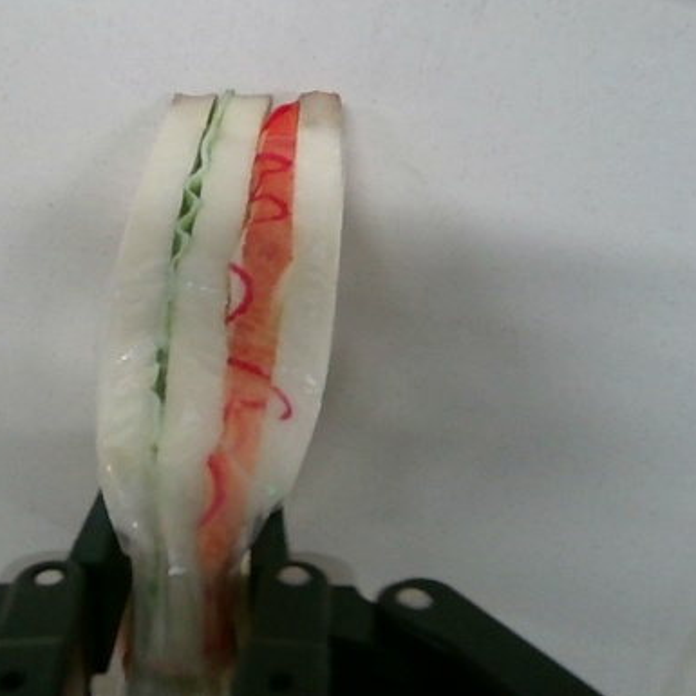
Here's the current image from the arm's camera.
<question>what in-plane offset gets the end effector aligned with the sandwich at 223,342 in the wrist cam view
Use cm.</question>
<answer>Right by 0.8cm / up by 4.6cm</answer>
